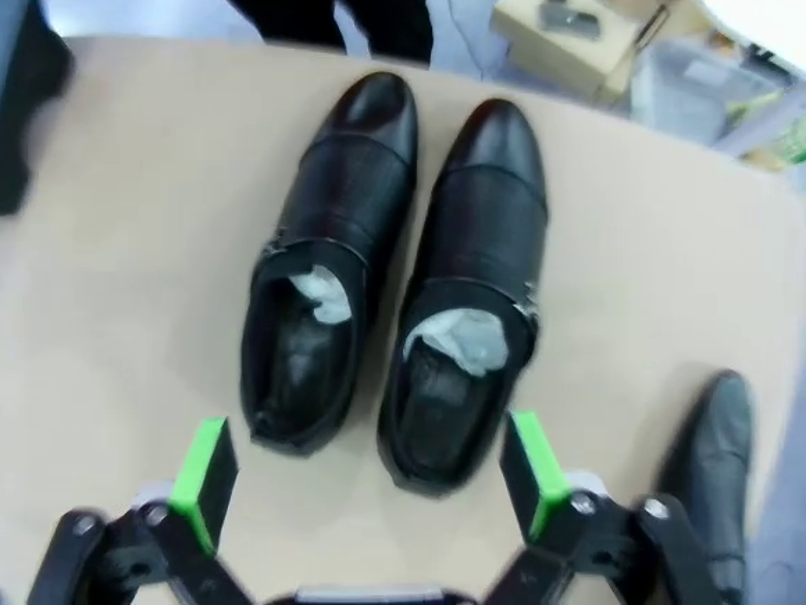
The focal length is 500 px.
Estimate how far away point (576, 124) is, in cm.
36.2
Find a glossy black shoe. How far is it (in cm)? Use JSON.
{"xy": [348, 170], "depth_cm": 31.5}
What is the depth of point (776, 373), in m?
0.322
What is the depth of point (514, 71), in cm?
125.2
